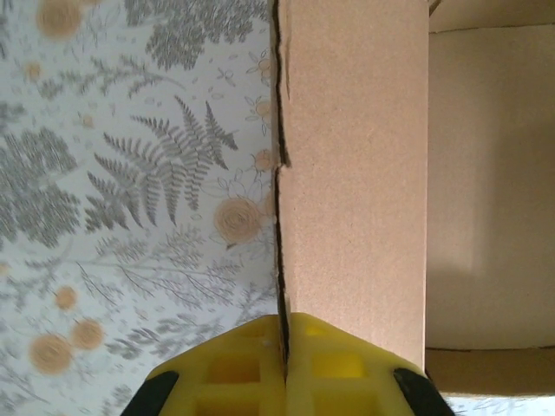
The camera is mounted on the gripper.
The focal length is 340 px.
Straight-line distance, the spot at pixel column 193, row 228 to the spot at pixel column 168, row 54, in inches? 6.0 inches.
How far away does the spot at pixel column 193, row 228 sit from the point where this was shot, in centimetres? 29.8 centimetres.
